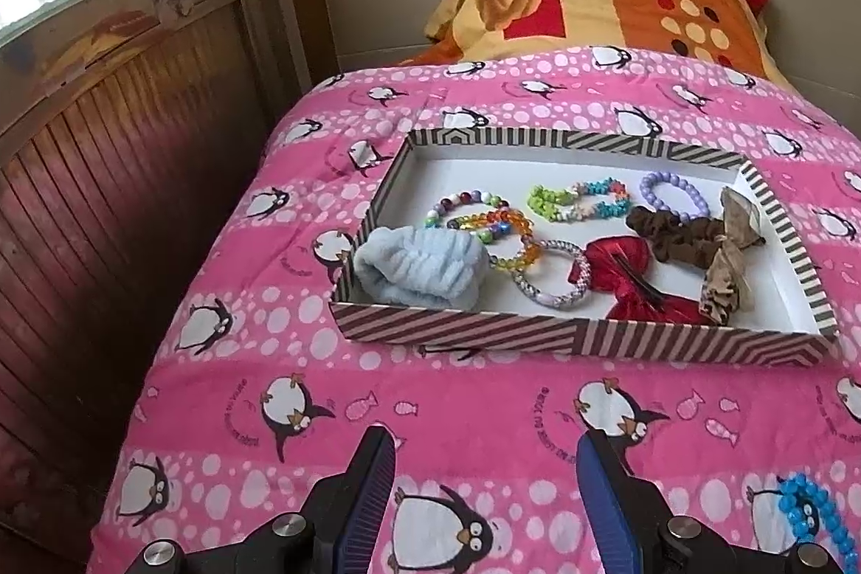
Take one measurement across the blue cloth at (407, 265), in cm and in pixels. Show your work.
True size ≈ 8.8 cm
Opposite edges: (352, 262), (488, 271)
Size in pixels = √((488 - 352)² + (271 - 262)²) = 136 px
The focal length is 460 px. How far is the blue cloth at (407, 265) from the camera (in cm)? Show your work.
Distance = focal length × true size / size in pixels = 460 × 8.8 / 136 = 29.8 cm
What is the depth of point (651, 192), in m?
0.366
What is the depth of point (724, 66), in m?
0.506
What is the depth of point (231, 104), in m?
0.532
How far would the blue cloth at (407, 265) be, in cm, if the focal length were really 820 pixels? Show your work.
Distance = focal length × true size / size in pixels = 820 × 8.8 / 136 = 53.1 cm
